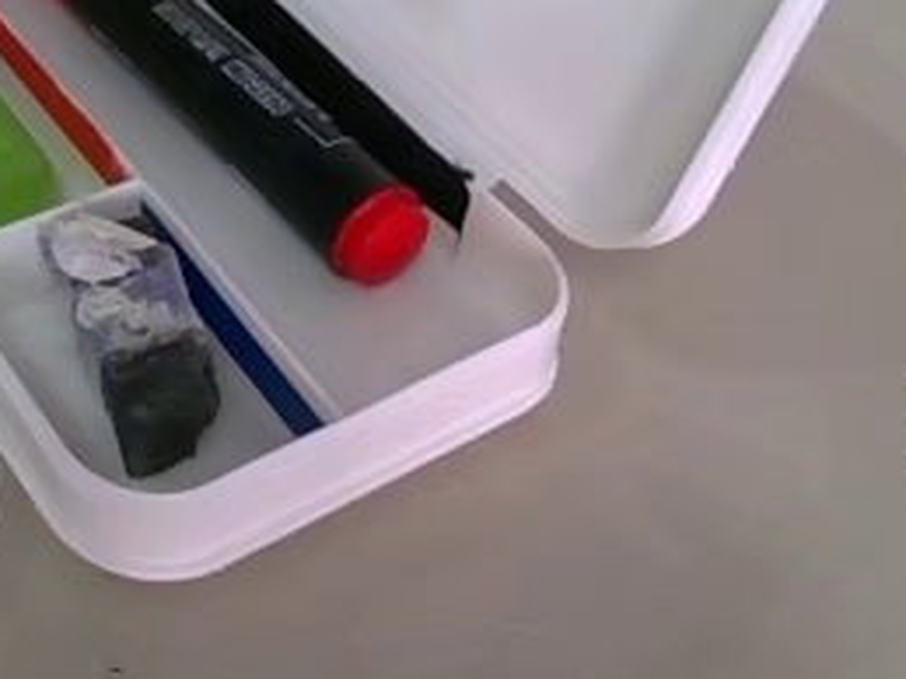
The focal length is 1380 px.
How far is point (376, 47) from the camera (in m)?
0.255
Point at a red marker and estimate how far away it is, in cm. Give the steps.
Location: (365, 225)
Opposite edges: (181, 114), (247, 46)
Span in pixels = √((247 − 181)² + (114 − 46)²) = 95 px
Actual span ≈ 1.7 cm
Depth = focal length × actual span / span in pixels = 1380 × 1.7 / 95 = 24.7 cm
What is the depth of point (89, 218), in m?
0.219
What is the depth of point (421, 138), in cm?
23.8
